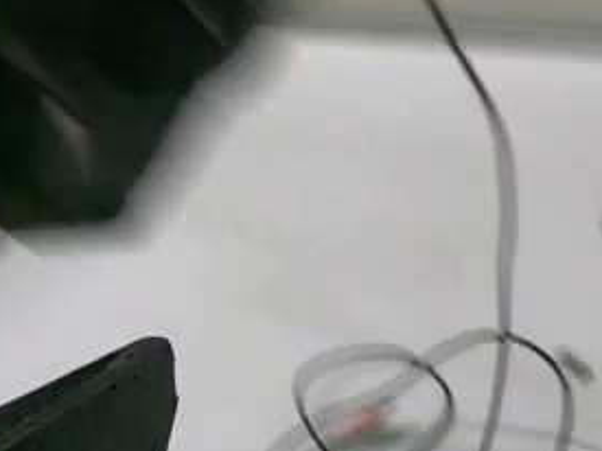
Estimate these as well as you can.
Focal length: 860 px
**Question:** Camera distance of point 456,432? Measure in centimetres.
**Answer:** Roughly 51.4 centimetres from the viewpoint.

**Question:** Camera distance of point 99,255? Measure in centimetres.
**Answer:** Roughly 77.9 centimetres from the viewpoint.

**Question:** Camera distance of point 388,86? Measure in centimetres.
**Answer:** Roughly 80.6 centimetres from the viewpoint.

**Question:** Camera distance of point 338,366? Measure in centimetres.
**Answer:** Roughly 58.8 centimetres from the viewpoint.

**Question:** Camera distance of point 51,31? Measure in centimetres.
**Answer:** Roughly 20.0 centimetres from the viewpoint.

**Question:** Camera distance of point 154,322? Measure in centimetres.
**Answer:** Roughly 68.8 centimetres from the viewpoint.

